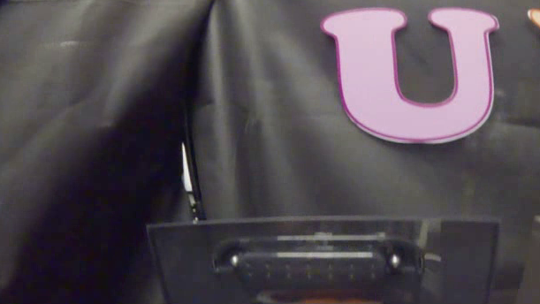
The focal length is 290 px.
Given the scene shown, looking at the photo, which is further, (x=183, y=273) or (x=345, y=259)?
(x=183, y=273)

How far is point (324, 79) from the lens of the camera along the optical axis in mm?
495

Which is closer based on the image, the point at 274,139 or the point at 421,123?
the point at 421,123

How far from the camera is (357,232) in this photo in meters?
0.228

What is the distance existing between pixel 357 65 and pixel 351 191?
0.827ft

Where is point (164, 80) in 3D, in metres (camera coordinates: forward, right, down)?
(0.400, -0.158, -0.127)

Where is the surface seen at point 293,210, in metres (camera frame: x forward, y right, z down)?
(0.496, 0.041, 0.117)

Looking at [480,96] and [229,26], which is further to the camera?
[229,26]

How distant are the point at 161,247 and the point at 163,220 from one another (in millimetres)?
146

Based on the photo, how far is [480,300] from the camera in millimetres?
185

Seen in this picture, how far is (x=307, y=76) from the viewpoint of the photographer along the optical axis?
0.504m

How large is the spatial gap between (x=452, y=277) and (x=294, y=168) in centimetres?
33.8

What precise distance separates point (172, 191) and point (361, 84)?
364 millimetres

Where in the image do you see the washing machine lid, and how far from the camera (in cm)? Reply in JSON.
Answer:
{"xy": [316, 291], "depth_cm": 22.9}

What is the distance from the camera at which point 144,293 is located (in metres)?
0.355

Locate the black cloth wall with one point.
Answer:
(78,158)

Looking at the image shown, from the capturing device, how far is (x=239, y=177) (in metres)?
0.462

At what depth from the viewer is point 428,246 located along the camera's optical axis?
8.20 inches

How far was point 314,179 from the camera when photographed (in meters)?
0.490
